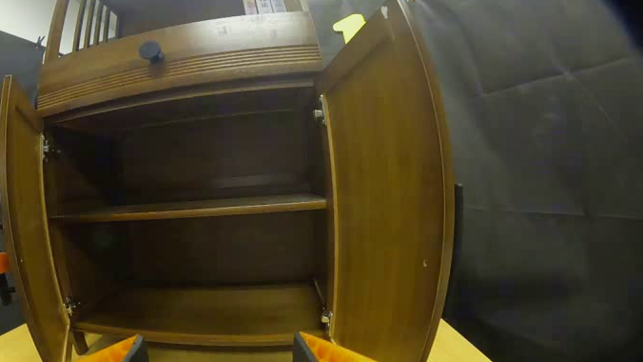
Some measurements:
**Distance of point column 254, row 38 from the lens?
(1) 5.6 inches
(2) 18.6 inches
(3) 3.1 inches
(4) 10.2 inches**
(2)

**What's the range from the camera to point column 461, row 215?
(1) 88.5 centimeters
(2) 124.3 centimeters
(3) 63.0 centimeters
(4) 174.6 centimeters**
(1)

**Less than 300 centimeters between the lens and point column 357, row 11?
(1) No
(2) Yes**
(2)

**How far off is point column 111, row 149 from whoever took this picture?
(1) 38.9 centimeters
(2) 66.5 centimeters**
(2)

